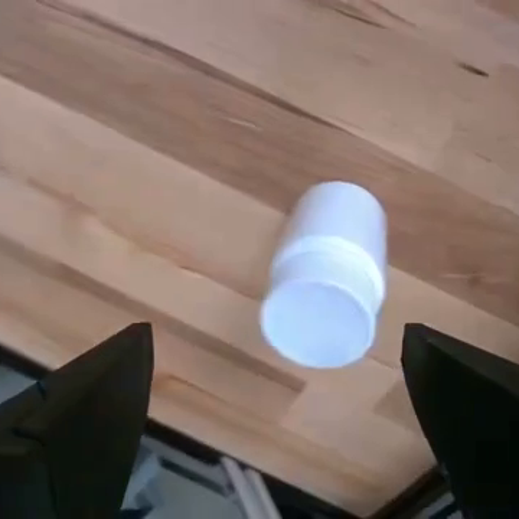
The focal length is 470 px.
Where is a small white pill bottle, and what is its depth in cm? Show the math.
Pixel: (326, 274)
Opposite edges: (271, 261), (385, 288)
Apparent span = sqrt((385 - 271)^2 + (288 - 261)^2) = 117 px
True span ≈ 3.7 cm
Distance = focal length * true span / apparent span = 470 * 3.7 / 117 = 14.9 cm
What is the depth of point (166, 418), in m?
0.312
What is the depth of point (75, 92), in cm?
20.4
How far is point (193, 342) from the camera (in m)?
0.264
